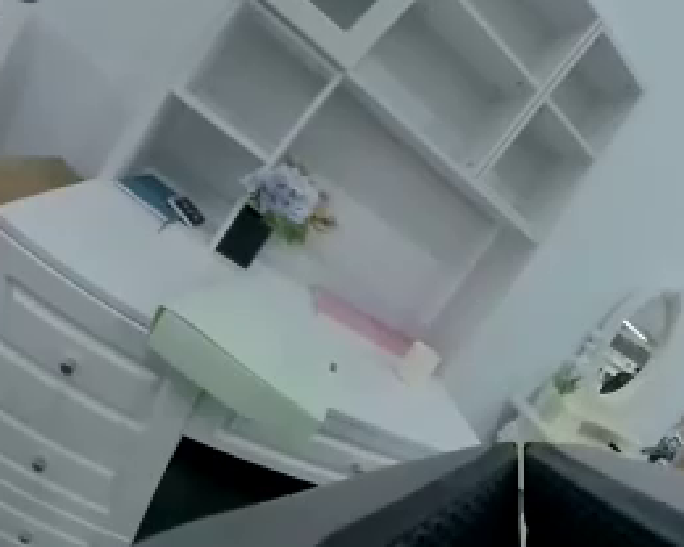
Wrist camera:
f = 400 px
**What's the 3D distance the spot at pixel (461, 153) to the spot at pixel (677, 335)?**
151.8 cm.

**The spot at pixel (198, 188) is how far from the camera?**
109.8 cm.

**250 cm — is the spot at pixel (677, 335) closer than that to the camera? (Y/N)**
Y.

